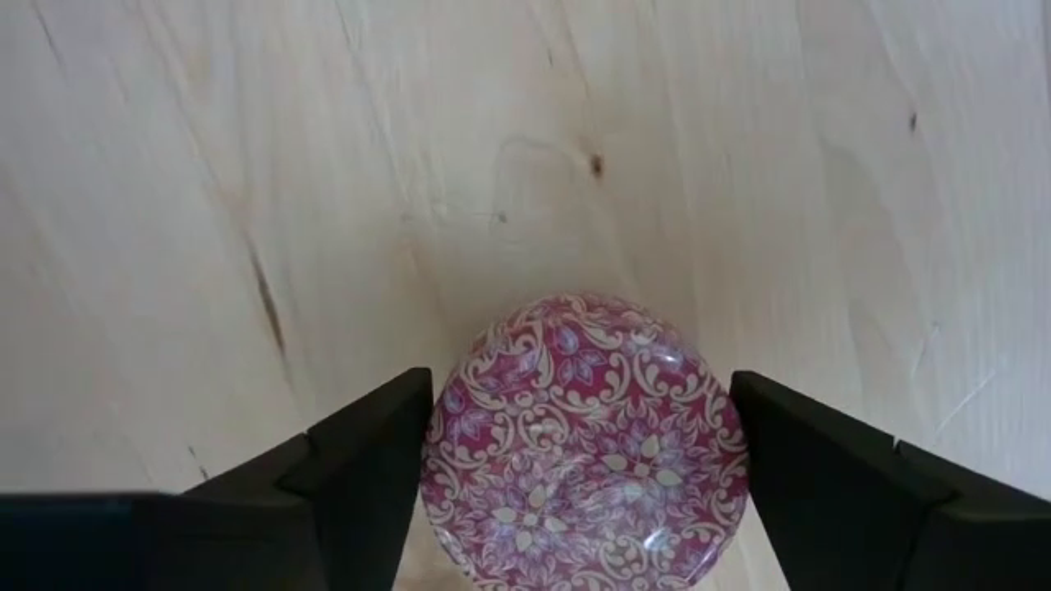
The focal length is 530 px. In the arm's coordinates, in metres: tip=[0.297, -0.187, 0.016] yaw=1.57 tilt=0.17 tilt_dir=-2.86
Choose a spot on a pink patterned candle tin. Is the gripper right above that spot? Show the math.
Pink patterned candle tin: at (585, 442)
Spot straight below the gripper: (579, 393)
Error right in the picture ≈ 0.000 m
Error up in the picture ≈ -0.002 m
Picture right, in the arm's axes = (cos(yaw), sin(yaw)) = (cos(1.57), sin(1.57)) = (0.001, 1.000)
Picture up, in the arm's axes = (-sin(yaw), cos(yaw)) = (-1.000, 0.001)
Move = error right × picture right + error up × picture up = 0.000 × (0.001, 1.000) + (-0.002) × (-1.000, 0.001) = (0.002, 0.000) m
Target = tip + move = (0.297, -0.187) + (0.002, 0.000) = (0.299, -0.187) m
Length of the move = √(0.002² + 0.000²) = 0.002 m
Lined up (within 0.02 m)? 0.002 < 0.02, so yes
